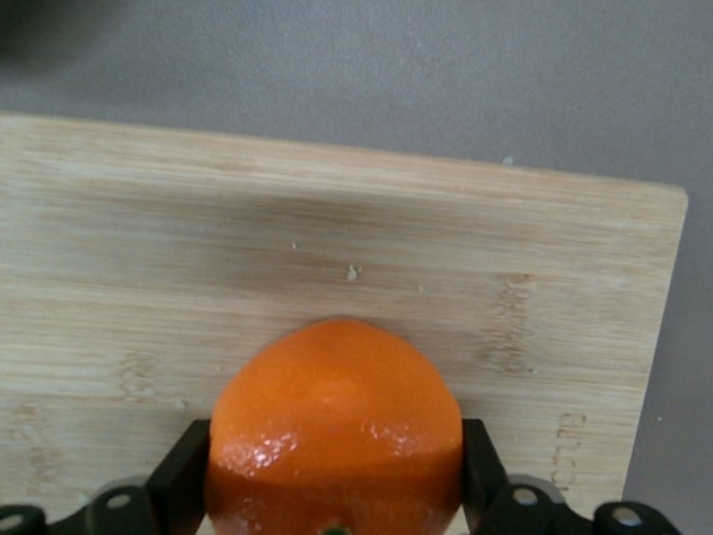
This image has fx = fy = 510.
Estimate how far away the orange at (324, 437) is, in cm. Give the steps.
Real size ≈ 6.5 cm
Edges: (210, 437), (461, 437)
Size in the image = 461 - 210 = 251 px
Depth = focal length × real size / size in the image = 510 × 6.5 / 251 = 13.2 cm
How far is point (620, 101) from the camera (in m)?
0.18
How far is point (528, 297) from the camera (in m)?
0.17
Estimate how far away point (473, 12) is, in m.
0.17
